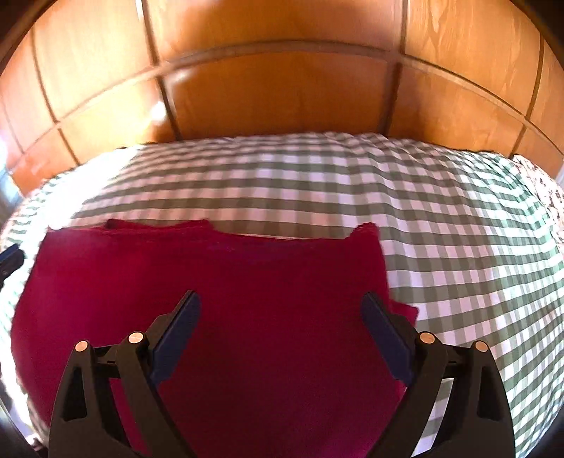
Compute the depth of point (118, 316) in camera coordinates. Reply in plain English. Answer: 5 in or so.
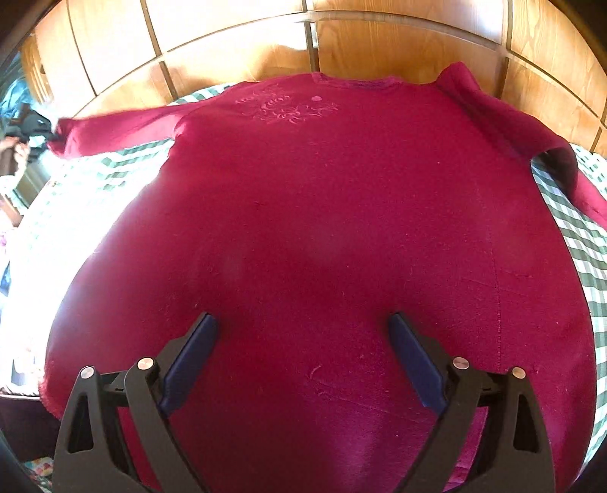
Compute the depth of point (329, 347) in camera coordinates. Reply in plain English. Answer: 4 in or so.
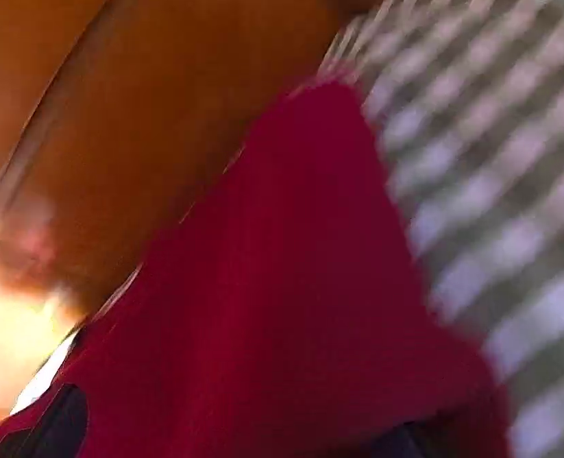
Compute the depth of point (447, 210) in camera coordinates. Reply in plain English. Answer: 6 in or so.
